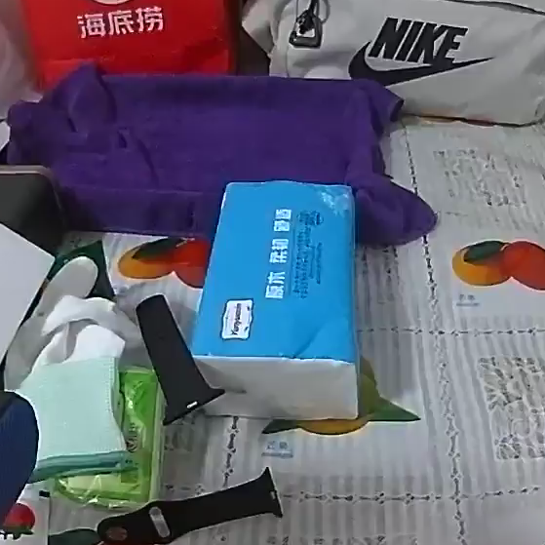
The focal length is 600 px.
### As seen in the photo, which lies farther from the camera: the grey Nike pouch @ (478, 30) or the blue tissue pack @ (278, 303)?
the grey Nike pouch

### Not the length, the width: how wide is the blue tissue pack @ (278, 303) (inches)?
3.3 in

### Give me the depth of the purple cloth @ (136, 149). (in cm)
54.7 cm

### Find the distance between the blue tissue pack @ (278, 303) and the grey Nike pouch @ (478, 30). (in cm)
37.8 cm

